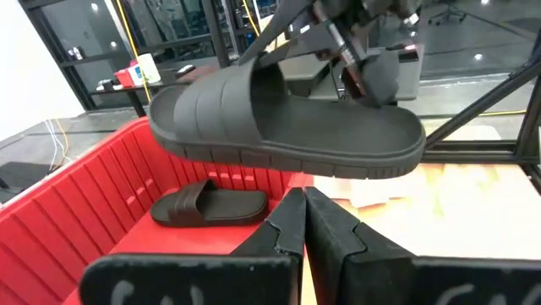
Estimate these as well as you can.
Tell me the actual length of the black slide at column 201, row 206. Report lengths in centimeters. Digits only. 27.0
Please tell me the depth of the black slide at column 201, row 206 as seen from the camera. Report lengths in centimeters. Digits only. 62.8
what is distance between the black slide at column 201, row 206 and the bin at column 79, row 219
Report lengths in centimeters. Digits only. 23.3
